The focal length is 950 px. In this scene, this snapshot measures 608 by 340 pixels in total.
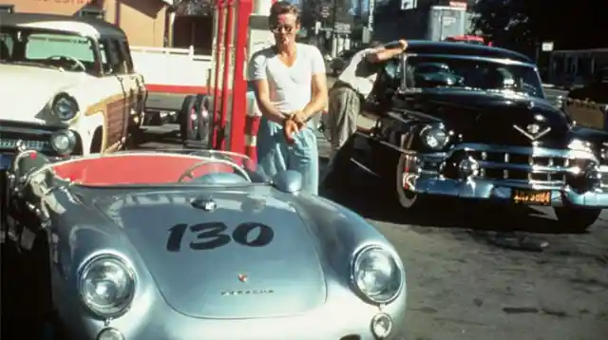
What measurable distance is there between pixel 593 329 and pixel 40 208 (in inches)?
134

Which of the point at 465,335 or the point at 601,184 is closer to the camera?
the point at 465,335

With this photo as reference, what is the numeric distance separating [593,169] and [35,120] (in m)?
5.02

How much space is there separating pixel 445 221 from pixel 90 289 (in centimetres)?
573

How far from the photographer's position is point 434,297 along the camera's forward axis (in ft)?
21.0

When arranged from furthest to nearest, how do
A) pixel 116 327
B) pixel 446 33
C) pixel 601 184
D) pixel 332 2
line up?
pixel 332 2 → pixel 446 33 → pixel 601 184 → pixel 116 327

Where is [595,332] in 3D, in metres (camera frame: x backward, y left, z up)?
(-5.79, -1.77, -0.99)

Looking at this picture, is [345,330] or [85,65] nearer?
[345,330]

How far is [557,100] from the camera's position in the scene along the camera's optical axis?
34.2 feet

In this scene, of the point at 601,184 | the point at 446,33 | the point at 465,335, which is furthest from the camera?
the point at 446,33

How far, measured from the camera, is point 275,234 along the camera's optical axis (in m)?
4.53

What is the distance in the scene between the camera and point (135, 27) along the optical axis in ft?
99.2

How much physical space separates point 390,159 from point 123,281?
5.39m

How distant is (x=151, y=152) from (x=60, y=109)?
3.32 m

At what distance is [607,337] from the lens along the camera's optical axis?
571 cm

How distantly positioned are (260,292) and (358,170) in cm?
720

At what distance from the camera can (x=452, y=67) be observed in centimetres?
1002

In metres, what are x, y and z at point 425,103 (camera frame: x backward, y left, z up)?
(-9.34, -1.19, 0.66)

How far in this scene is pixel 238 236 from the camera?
444 cm

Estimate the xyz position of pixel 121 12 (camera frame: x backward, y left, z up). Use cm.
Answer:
(-2945, 566, 486)

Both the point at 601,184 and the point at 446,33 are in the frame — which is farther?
the point at 446,33

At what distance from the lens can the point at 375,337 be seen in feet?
14.0

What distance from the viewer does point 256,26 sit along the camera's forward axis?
29.0ft
